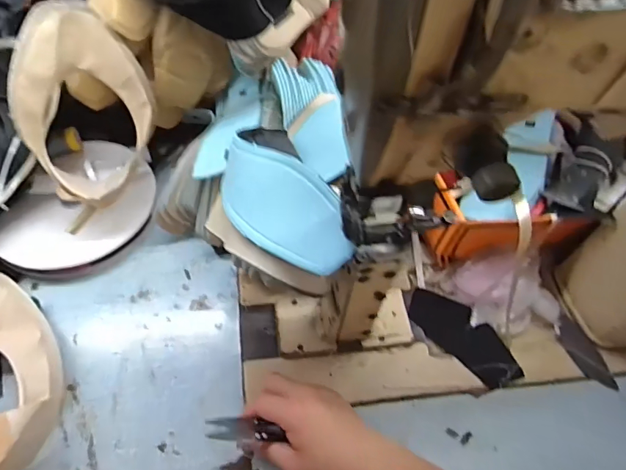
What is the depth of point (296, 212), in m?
0.369
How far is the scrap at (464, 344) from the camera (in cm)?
49.2
